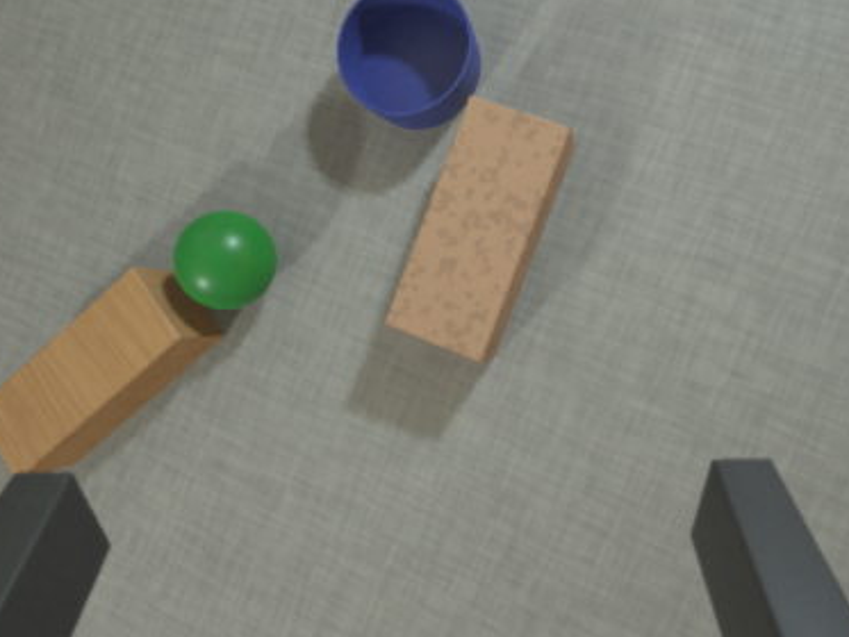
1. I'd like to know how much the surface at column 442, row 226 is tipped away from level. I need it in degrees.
0
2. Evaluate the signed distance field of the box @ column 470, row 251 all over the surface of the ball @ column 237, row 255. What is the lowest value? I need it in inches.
2.1
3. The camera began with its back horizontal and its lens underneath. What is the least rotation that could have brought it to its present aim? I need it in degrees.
15
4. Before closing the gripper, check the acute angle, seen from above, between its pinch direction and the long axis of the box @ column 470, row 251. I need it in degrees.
68
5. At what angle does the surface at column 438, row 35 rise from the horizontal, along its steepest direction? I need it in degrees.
0
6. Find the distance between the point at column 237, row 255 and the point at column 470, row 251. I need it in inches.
3.5
